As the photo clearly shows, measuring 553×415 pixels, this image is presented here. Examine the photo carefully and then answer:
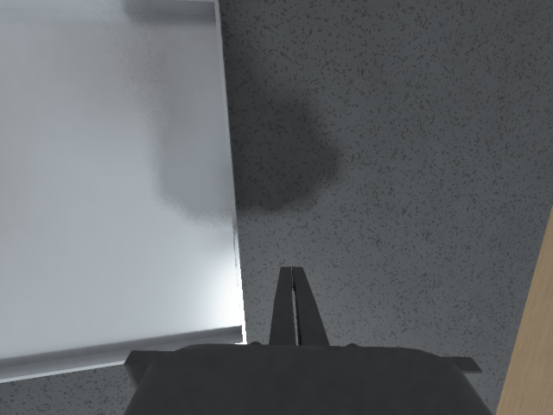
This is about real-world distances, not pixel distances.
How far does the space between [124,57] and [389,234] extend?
0.851 ft

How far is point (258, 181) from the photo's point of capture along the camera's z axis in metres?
0.186

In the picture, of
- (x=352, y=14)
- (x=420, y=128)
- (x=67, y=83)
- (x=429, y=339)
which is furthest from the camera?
(x=429, y=339)

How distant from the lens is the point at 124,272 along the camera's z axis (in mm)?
177

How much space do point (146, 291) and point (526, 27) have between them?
41.1cm

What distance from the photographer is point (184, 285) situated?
0.185 m

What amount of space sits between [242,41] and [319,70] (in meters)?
0.065

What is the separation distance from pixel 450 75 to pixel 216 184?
0.751 feet

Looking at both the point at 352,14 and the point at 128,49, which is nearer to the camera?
the point at 128,49

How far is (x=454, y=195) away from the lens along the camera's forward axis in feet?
0.701

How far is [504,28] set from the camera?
200 millimetres

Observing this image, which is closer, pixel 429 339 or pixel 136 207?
pixel 136 207

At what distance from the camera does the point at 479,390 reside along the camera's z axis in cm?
24.8

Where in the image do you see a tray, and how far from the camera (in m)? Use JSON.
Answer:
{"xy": [114, 184], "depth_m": 0.168}

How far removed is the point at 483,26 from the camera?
197mm

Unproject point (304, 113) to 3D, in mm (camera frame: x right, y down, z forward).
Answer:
(24, -78, 184)

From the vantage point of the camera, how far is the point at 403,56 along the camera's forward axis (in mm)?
190

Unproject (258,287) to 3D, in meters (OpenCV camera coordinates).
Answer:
(-0.016, 0.072, 0.197)
